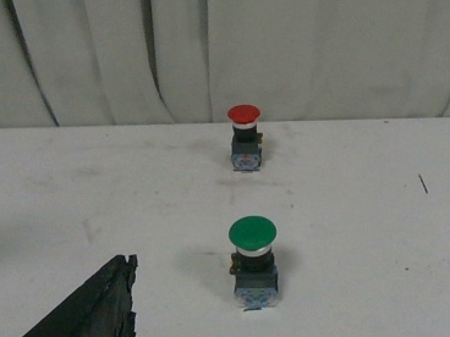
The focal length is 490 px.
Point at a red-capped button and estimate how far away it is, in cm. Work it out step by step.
Position in the image: (245, 112)
Opposite edges: (228, 114), (259, 114)
Size in pixels = 259 - 228 = 31 px
True size ≈ 3.7 cm
Distance from the camera = focal length × true size / size in pixels = 490 × 3.7 / 31 = 58.5 cm
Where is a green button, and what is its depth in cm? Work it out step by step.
Position in the image: (251, 233)
Opposite edges: (229, 233), (275, 233)
Size in pixels = 275 - 229 = 46 px
True size ≈ 3.7 cm
Distance from the camera = focal length × true size / size in pixels = 490 × 3.7 / 46 = 39.4 cm
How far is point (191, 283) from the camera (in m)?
0.444
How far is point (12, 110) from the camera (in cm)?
68.4
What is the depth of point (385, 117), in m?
0.701
